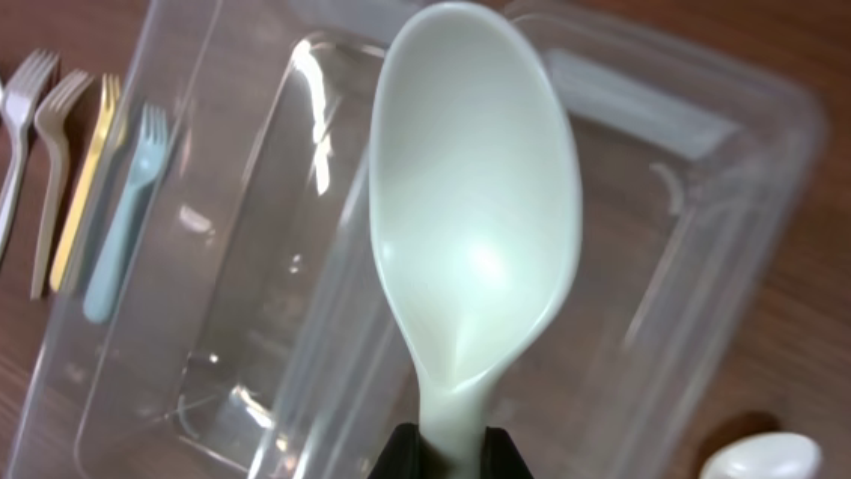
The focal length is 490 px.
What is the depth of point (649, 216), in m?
0.281
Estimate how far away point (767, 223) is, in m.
0.271
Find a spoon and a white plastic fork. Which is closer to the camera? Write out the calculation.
Spoon: pixel (475, 173), depth ~ 11.4 cm
White plastic fork: pixel (26, 85), depth ~ 35.4 cm
Comparison: 11.4 < 35.4
Answer: spoon
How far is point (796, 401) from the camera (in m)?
0.268
